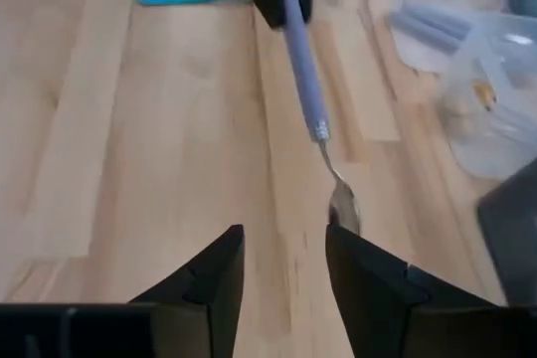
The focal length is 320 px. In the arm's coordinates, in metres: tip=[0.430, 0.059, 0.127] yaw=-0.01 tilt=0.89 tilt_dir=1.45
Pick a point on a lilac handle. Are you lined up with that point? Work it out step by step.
Lilac handle: at (311, 98)
Where the gripper would land if it went straight down: (247, 302)
Error right in the picture ≈ 0.013 m
Error up in the picture ≈ 0.067 m
Picture right, in the arm's axes = (cos(yaw), sin(yaw)) = (cos(-0.01), sin(-0.01)) = (1.000, -0.010)
Picture up, in the arm's axes = (-sin(yaw), cos(yaw)) = (0.010, 1.000)
Move = error right * picture right + error up * picture up = 0.013 * (1.000, -0.010) + 0.067 * (0.010, 1.000) = (0.014, 0.067) m
Target = tip + move = (0.430, 0.059) + (0.014, 0.067) = (0.444, 0.126) m
Distance to move = sqrt(0.014^2 + 0.067^2) = 0.068 m
Lined up (within 0.02 m)? 0.068 >= 0.02, so no
